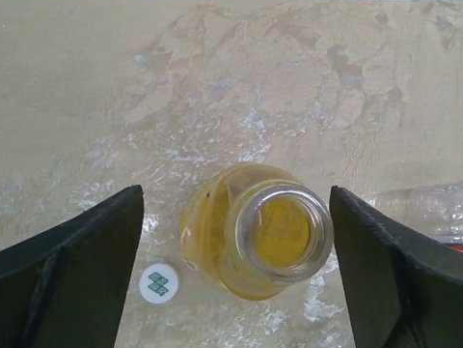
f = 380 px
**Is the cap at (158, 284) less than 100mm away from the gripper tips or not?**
no

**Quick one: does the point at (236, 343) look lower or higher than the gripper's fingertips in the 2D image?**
lower

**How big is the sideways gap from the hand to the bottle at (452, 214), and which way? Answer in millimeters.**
right: 157mm

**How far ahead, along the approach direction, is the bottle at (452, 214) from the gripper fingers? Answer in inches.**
2.3in

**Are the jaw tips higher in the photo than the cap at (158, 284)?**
yes

